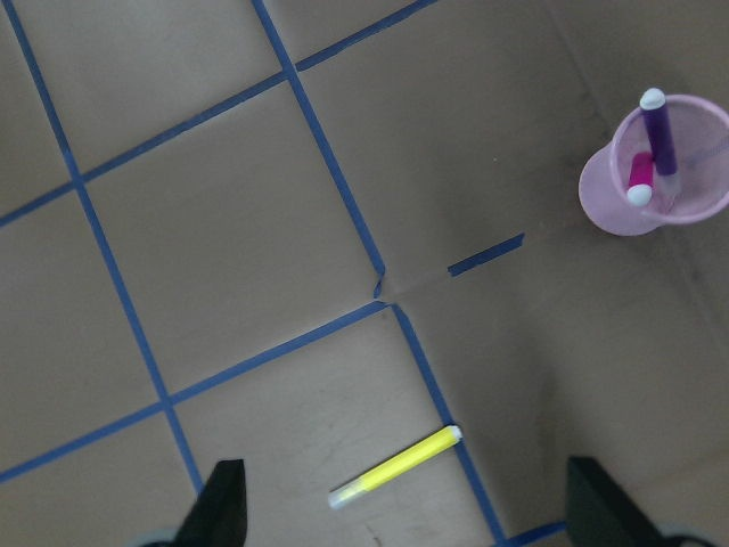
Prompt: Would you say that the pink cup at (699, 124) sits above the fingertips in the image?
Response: Yes.

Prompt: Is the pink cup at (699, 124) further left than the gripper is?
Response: No.

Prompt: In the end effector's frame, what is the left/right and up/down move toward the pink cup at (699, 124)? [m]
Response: Right: 0.228 m / up: 0.143 m.

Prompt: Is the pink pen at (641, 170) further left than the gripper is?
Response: No.

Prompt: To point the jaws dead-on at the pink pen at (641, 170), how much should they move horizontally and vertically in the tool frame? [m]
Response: Right: 0.185 m / up: 0.110 m.

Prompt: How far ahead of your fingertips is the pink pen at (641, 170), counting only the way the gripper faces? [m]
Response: Roughly 0.229 m.

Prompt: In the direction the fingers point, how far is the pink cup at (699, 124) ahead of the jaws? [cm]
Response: Roughly 23.4 cm.

